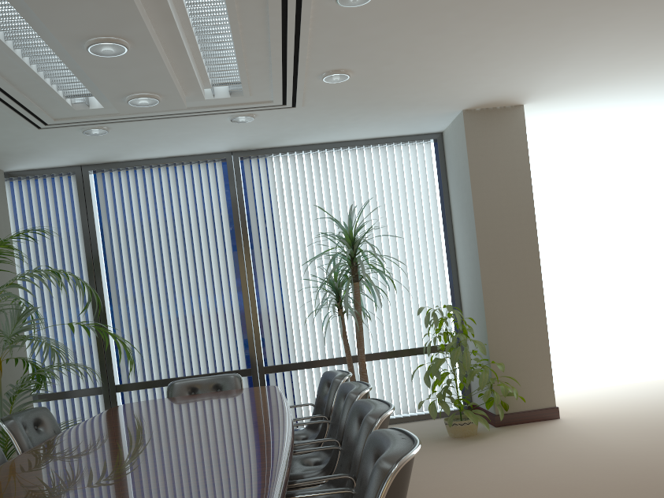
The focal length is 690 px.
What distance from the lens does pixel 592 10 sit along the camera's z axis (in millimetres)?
4568

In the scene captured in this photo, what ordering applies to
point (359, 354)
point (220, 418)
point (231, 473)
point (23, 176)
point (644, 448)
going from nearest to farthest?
point (231, 473)
point (220, 418)
point (644, 448)
point (359, 354)
point (23, 176)

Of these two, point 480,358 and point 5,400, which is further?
point 480,358

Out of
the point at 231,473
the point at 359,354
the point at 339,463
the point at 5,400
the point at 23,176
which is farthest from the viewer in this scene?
the point at 23,176

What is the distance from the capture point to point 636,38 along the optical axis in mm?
5186

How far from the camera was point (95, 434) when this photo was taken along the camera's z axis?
4.12 metres

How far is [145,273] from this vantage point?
24.0 feet

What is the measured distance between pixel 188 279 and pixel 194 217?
655mm

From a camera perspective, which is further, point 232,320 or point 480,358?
point 232,320

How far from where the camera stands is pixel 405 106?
6376mm

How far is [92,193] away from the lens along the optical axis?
7.30m

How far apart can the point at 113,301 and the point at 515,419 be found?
424cm

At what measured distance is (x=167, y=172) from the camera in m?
7.47

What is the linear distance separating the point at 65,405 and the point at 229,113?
3.56 meters

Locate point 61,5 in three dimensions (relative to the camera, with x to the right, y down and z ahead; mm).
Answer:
(-1228, -1098, 3332)

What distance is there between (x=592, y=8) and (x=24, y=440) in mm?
4633

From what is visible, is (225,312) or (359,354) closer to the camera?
(359,354)

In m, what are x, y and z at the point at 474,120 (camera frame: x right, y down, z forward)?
(1.36, -1.21, 6.71)

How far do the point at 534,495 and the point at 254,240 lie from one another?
4.15 meters

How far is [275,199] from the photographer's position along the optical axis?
7471mm

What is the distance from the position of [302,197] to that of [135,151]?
1739 millimetres

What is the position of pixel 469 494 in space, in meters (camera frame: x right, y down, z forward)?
(0.91, 1.62, 4.45)

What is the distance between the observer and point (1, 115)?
541 cm
